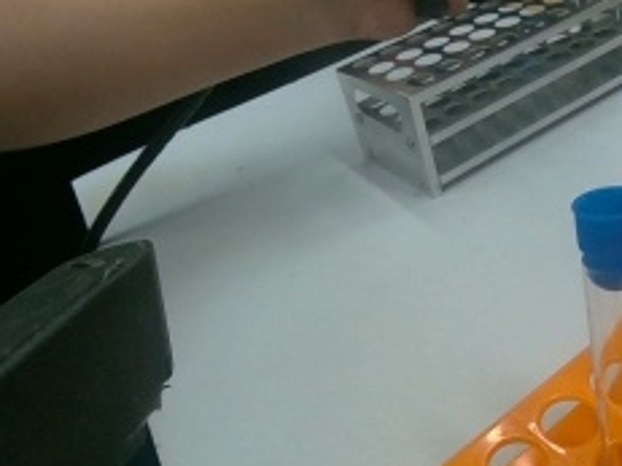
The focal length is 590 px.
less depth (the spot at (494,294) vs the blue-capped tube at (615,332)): The blue-capped tube at (615,332)
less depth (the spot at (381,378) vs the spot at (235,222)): The spot at (381,378)
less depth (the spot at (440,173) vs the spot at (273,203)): The spot at (440,173)
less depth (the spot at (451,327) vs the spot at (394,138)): The spot at (451,327)
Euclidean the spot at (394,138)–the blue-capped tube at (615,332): 284 mm
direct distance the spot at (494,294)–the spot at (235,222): 219 mm
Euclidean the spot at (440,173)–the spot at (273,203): 134 mm
